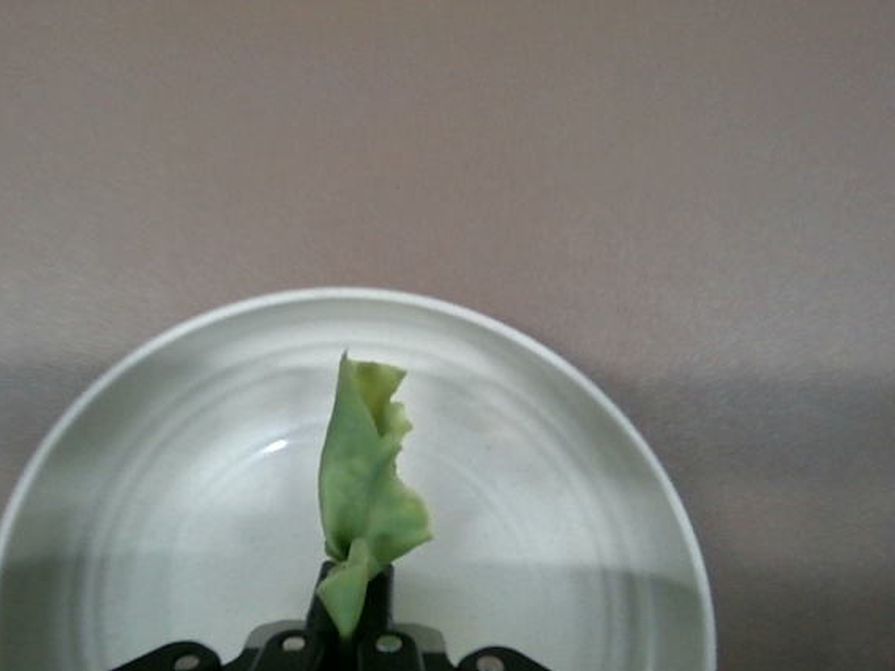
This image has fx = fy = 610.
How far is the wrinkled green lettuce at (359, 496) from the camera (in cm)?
14.2
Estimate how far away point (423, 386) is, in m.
0.180
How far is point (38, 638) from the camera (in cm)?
16.7
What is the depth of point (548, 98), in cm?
18.4
